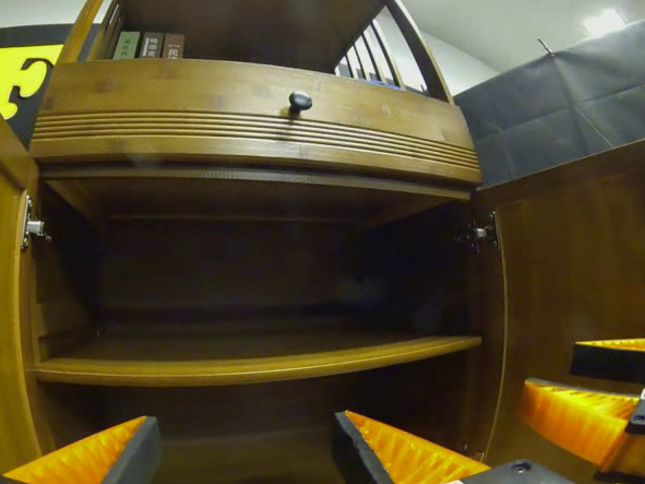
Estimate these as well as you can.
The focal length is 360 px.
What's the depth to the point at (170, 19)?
23.3 inches from the camera.
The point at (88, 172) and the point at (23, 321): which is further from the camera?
The point at (88, 172) is deeper.
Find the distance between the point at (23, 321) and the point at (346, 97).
The distance is about 17.9 inches.
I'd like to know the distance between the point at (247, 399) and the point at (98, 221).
I get 19.1 inches.
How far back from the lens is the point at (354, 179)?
The camera is 15.7 inches from the point at (354, 179).
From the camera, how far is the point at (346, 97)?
About 16.2 inches.
